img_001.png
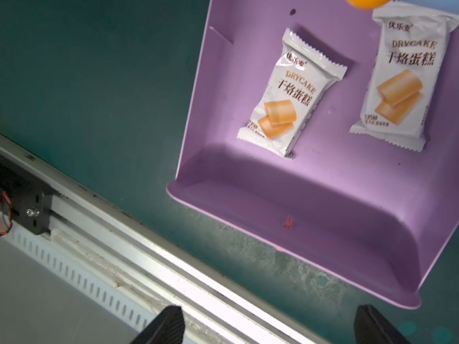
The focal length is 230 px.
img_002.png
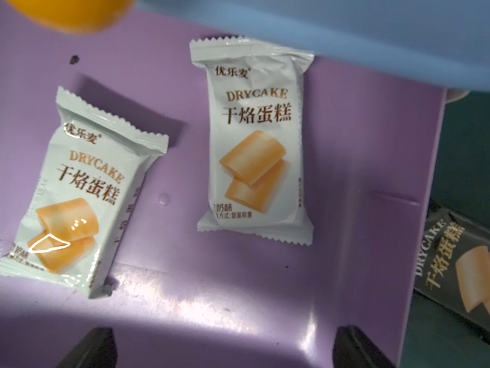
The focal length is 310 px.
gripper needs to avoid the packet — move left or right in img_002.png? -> right
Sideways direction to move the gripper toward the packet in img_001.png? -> right
